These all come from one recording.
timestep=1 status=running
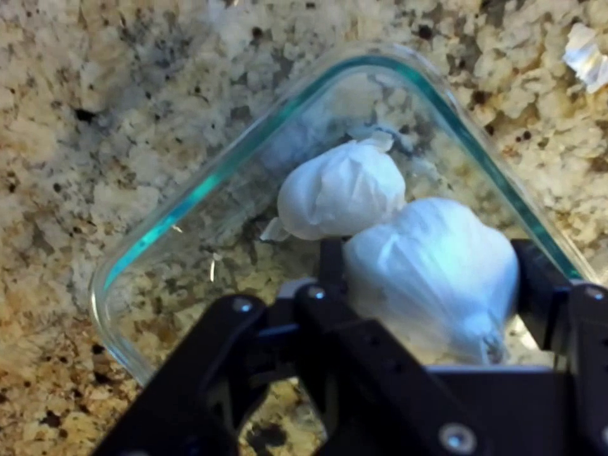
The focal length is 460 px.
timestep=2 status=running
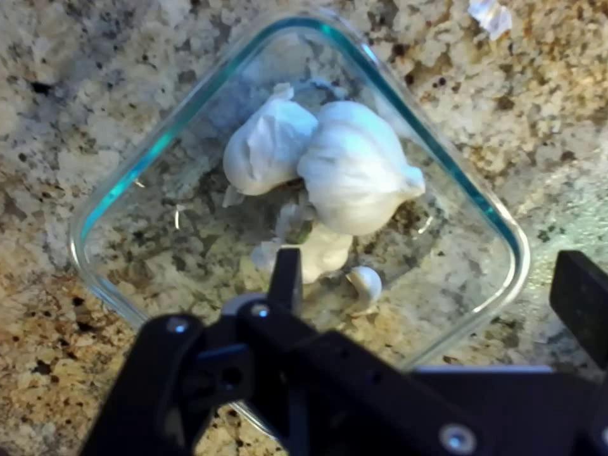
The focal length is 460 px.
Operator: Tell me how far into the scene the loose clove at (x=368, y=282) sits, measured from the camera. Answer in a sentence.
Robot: Relative to the camera, the loose clove at (x=368, y=282) sits at a depth of 25.5 cm.
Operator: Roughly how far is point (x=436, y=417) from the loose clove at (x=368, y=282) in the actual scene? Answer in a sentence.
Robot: Going straight from point (x=436, y=417) to the loose clove at (x=368, y=282) covers 18.5 cm.
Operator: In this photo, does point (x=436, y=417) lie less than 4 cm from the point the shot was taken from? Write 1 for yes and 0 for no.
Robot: 0
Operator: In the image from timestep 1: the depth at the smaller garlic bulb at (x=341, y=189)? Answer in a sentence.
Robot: From the lens, the smaller garlic bulb at (x=341, y=189) is about 18.2 cm away.
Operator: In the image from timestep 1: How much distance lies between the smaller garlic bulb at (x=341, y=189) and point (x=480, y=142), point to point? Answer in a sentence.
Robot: Measured in 3D, the distance from the smaller garlic bulb at (x=341, y=189) to point (x=480, y=142) is 5.6 cm.
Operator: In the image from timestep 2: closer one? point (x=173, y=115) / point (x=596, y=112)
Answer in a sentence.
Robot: Between point (x=173, y=115) and point (x=596, y=112), the one more in the foreground is point (x=173, y=115).
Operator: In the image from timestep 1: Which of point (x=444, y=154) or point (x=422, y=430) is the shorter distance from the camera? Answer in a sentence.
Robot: Measured from the camera, the closer of point (x=444, y=154) and point (x=422, y=430) is point (x=422, y=430).
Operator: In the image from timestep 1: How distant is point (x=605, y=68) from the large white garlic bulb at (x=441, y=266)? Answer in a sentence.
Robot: The distance separating the large white garlic bulb at (x=441, y=266) and point (x=605, y=68) is roughly 13.4 cm.
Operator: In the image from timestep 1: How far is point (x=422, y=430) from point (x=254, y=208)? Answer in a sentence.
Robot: The straight-line distance between point (x=422, y=430) and point (x=254, y=208) is 17.4 cm.
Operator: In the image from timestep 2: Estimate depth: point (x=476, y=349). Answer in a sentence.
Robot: The distance from the camera to point (x=476, y=349) is 28.6 cm.
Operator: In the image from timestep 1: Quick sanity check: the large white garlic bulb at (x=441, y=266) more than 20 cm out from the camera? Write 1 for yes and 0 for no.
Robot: 0
